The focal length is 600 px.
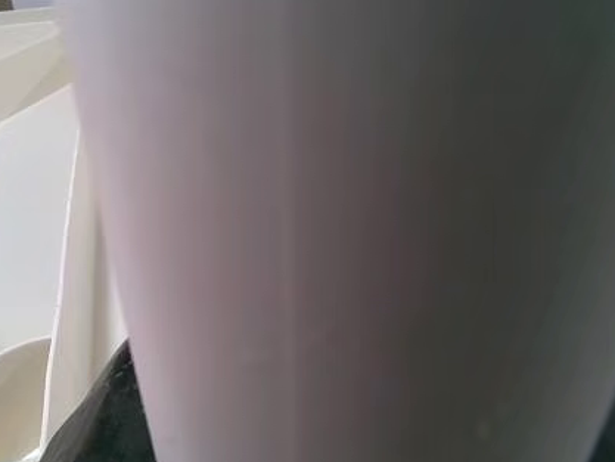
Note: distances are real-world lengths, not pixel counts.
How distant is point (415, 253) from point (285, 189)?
1.2 cm

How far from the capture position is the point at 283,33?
45 millimetres

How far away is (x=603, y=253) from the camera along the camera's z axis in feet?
0.21

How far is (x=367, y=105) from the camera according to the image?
4.6cm

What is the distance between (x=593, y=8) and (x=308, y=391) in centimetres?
4.0

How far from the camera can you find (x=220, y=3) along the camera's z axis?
0.149ft

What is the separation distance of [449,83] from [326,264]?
1.7 centimetres

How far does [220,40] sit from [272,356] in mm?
28

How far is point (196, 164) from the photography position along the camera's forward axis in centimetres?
5.1

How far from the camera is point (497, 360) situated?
5.7 cm

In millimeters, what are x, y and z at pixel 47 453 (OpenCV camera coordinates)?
(-29, 25, 64)

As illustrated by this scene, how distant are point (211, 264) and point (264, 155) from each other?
0.01 metres

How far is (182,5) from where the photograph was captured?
47 millimetres

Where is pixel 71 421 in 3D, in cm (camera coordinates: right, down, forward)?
(-2.8, 2.2, 6.8)

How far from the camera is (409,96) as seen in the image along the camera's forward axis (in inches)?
1.79

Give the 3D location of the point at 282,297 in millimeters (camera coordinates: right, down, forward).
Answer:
(-2, 6, 53)

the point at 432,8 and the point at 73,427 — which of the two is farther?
the point at 73,427

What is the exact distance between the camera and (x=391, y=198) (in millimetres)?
48

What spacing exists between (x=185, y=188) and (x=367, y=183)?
16mm
